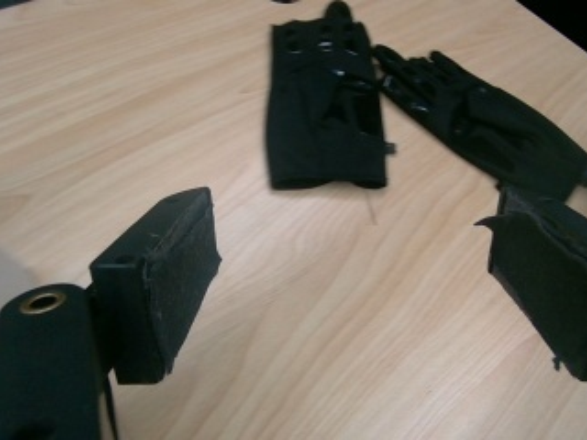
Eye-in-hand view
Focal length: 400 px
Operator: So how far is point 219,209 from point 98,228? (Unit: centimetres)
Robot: 7.8 centimetres
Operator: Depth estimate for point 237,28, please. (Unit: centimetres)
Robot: 38.2 centimetres
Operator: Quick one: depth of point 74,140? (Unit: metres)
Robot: 0.304 metres
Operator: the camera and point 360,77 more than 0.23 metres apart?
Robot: yep
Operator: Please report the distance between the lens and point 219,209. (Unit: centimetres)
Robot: 28.9 centimetres
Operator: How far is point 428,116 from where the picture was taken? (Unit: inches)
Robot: 13.3 inches
